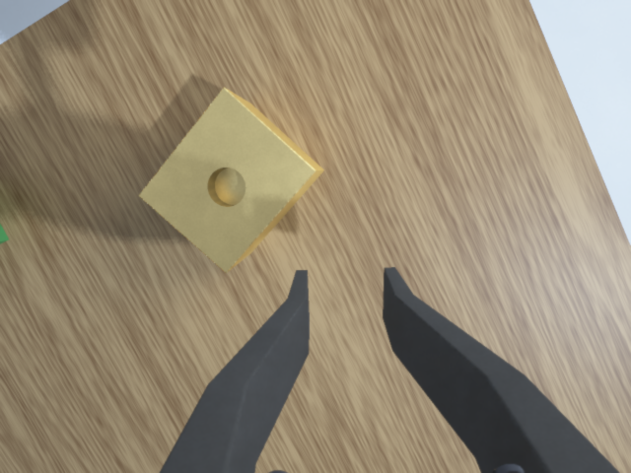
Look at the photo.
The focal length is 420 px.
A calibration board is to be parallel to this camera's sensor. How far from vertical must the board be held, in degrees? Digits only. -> 79
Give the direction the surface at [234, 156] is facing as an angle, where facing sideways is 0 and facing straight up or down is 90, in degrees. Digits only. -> 90
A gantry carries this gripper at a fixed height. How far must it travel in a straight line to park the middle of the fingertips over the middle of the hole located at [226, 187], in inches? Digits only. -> 3
